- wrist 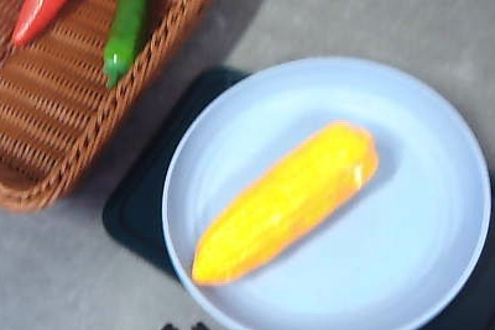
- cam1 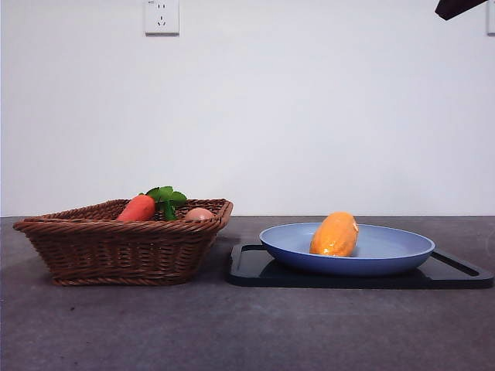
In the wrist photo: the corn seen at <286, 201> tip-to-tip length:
5.6 inches
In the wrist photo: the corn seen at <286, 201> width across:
1.8 inches
